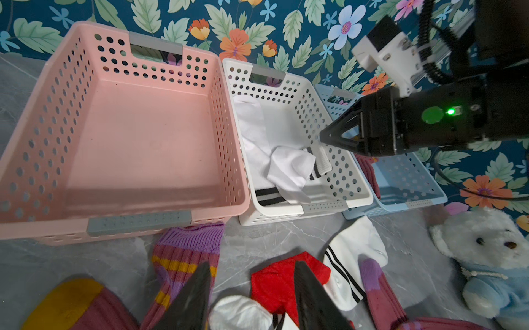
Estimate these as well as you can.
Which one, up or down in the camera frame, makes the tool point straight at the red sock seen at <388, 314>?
Down.
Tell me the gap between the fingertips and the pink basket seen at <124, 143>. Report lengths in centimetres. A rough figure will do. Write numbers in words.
Twenty-eight centimetres.
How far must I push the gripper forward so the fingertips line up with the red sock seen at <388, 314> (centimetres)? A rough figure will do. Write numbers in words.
Nine centimetres.
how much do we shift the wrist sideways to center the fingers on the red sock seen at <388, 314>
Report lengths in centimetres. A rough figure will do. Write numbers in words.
Right twenty centimetres.
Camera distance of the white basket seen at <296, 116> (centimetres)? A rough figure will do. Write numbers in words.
Forty-six centimetres.
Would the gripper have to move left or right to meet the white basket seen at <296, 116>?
Right.
